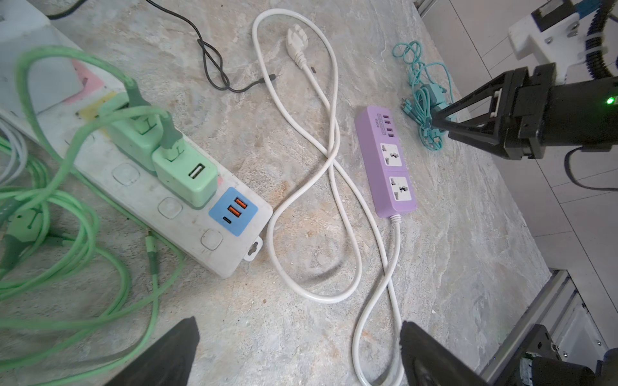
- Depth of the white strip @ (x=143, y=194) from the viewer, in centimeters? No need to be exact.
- Roughly 18 cm.
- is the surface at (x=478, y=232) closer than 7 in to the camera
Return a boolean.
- False
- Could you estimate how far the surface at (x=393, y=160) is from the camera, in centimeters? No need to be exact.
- Roughly 32 cm.
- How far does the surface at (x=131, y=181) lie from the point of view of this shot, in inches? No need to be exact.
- Roughly 7 in.
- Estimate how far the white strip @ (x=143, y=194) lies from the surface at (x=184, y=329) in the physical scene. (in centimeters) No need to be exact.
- Roughly 14 cm.
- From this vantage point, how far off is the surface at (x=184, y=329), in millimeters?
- Roughly 82 mm.
